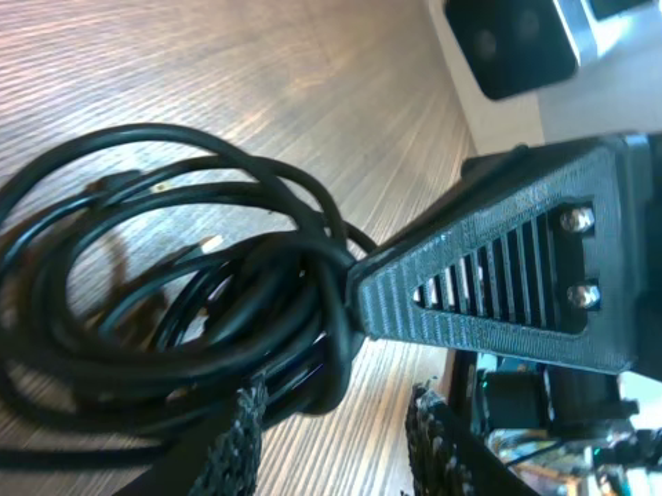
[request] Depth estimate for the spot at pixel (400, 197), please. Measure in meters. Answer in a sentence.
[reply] The spot at pixel (400, 197) appears at a camera distance of 0.476 meters.
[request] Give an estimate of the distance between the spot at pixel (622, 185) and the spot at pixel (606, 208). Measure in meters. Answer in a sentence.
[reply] Measured in 3D, the distance from the spot at pixel (622, 185) to the spot at pixel (606, 208) is 0.007 meters.
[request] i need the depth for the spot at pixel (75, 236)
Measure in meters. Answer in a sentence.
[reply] The camera sees the spot at pixel (75, 236) at a depth of 0.161 meters.
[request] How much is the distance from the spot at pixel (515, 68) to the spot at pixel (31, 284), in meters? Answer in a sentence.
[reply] As the crow flies, the spot at pixel (515, 68) to the spot at pixel (31, 284) is 0.178 meters.
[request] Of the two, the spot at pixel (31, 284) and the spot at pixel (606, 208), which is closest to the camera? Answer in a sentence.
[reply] Between the spot at pixel (31, 284) and the spot at pixel (606, 208), the lens is nearest to the spot at pixel (606, 208).
